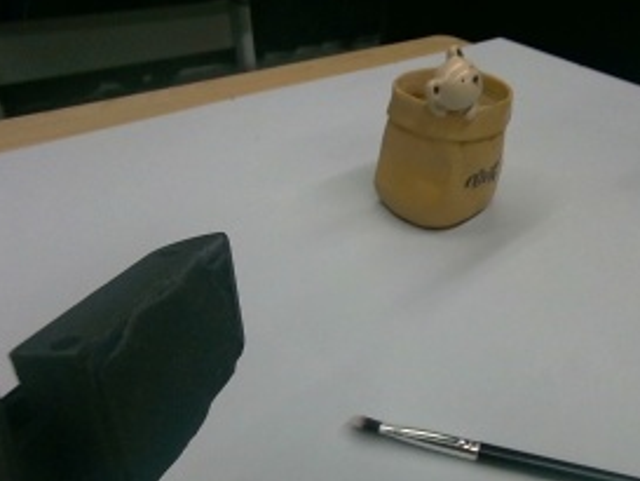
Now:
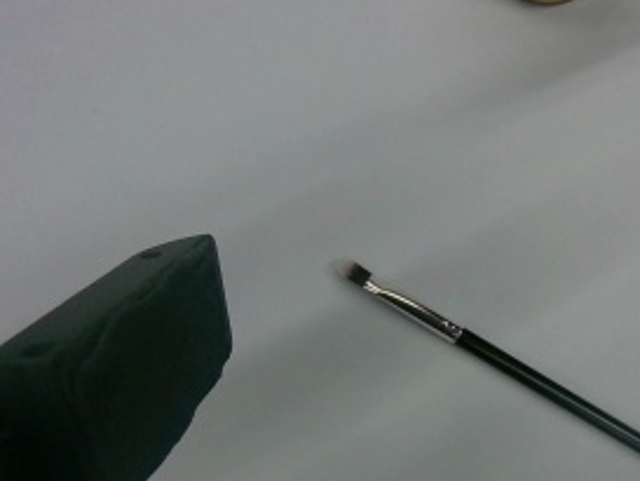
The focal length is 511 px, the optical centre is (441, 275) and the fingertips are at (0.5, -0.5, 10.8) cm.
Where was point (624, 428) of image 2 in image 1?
out of view
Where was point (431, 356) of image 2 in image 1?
[461, 477]
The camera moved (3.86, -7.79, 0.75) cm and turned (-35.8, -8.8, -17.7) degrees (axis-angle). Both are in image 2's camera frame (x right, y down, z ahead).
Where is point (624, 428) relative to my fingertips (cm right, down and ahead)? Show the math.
Same point in image 1: out of view, so can't triangulate
Estimated depth ~ 20.2 cm
Right of the camera = (x - centre x) * depth / focal length = (624 - 441) * 20.2 / 511 = 7.2 cm
Down from the camera = (y - centre y) * depth / focal length = (428 - 275) * 20.2 / 511 = 6.0 cm
Offset = (right, down, depth) - fingertips = (7.2, 6.0, 20.2) - (0.5, -0.5, 10.8) = (6.7, 6.5, 9.4) cm
Is that point where the fingertips would close? no
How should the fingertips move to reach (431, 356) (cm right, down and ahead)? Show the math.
Same point in image 1: (461, 477)
Lens distortion: small
Without the rotation = (461, 477) rotated by (35.8, 8.8, 17.7) degrees = (528, 159)
Parallax in y = 159 - 356 = -197 px
Pixels from centre = 159 - 275 = -116 px
Depth = (focal length * move down - pixels from centre * move ahead) / parallax = (511 * (-7.79) - (-116) * 0.75) / (-197) = (-3980.69 - (-87)) / (-197) = -3893.69 / (-197) = 19.8 cm
Right of the camera = (x - centre x) * depth / focal length = (431 - 441) * 19.8 / 511 = -0.4 cm
Down from the camera = (y - centre y) * depth / focal length = (356 - 275) * 19.8 / 511 = 3.1 cm
Offset = (right, down, depth) - fingertips = (-0.4, 3.1, 19.8) - (0.5, -0.5, 10.8) = (-0.9, 3.6, 9.0) cm
Is that point where the fingertips would close? no
